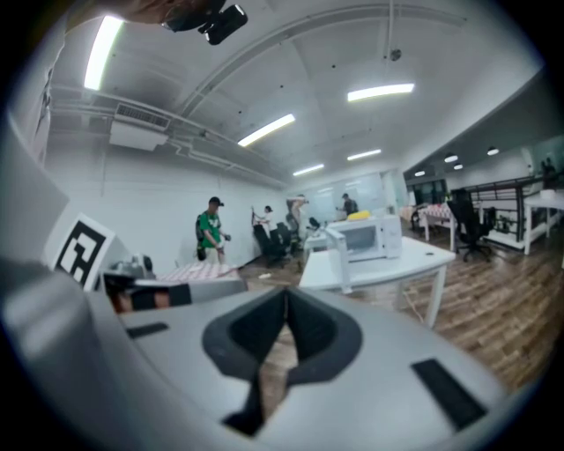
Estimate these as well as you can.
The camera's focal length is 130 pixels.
the depth at the spot at column 297, row 131 (feet)?
Roughly 12.2 ft.
Which object has the greater depth, the spot at column 369, row 129 or the spot at column 166, row 184?
The spot at column 369, row 129.
Need to know the nearer one: the spot at column 187, row 239 or the spot at column 340, row 173.
The spot at column 187, row 239.
Distance, the spot at column 320, row 152 to the spot at column 166, row 184 (feet)?
Roughly 18.1 ft.
Which is closer to where the photo was taken from, the spot at column 320, row 152 or the spot at column 204, row 176?
The spot at column 204, row 176.
How far is the spot at column 297, row 131 from the spot at column 187, row 239 (feet)?
Roughly 14.0 ft.
